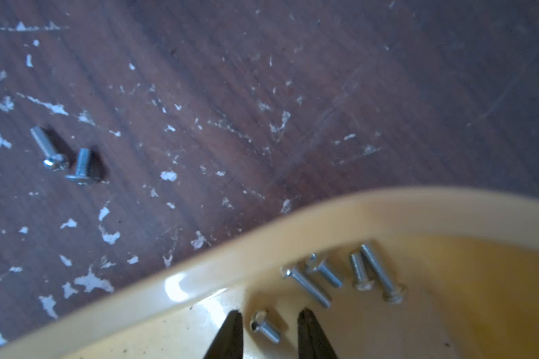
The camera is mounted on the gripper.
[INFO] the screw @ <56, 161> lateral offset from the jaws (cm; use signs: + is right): -10
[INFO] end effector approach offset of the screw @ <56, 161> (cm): 4
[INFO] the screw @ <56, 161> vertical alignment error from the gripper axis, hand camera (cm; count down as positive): -5
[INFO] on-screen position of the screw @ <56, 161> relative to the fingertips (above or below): above
